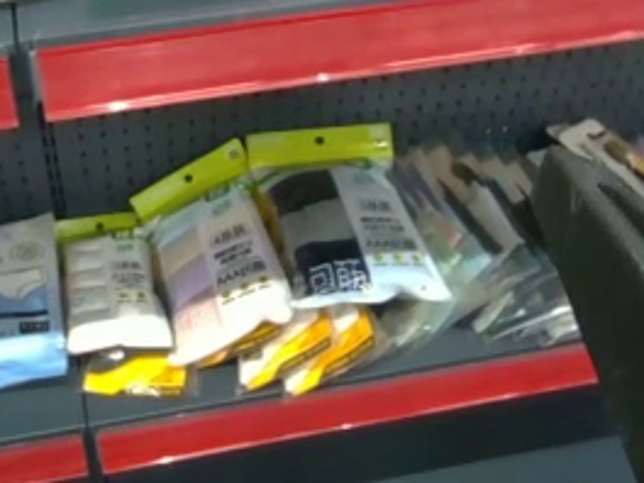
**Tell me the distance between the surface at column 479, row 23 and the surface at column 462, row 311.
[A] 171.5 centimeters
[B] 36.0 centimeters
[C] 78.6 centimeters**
B

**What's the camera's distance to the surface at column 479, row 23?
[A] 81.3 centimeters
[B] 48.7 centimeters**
B

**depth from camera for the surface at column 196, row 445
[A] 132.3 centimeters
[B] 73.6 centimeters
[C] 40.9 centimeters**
B

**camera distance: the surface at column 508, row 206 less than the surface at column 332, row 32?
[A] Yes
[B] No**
B

